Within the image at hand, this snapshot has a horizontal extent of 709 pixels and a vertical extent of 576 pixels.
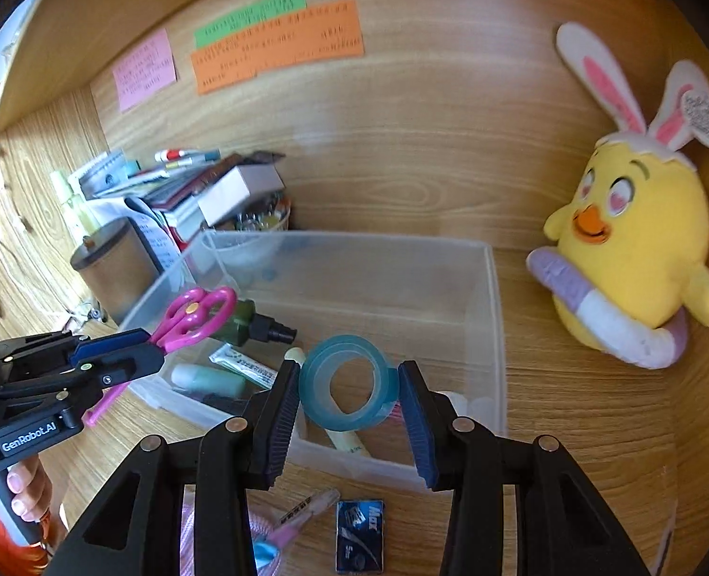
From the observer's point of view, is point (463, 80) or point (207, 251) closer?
point (463, 80)

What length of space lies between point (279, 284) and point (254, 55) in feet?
0.830

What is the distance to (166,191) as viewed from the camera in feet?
0.847

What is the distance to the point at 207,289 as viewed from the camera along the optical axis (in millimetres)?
268

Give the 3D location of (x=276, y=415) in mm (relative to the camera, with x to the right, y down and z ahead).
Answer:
(-24, 39, 81)

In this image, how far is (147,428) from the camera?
0.611 feet

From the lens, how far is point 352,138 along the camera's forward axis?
27.4cm

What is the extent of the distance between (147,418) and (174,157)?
0.322 meters

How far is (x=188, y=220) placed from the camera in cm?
29.2

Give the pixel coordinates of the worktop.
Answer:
[605,447]

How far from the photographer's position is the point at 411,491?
0.144 meters

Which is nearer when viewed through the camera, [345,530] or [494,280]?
[345,530]

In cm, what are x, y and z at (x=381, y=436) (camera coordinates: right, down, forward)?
(1.8, 9.8, 17.5)

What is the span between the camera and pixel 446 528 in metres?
0.122

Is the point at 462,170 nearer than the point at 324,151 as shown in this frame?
Yes

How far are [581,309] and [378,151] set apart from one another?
234 mm

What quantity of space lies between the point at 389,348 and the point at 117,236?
29.1cm

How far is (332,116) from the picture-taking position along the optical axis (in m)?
0.262
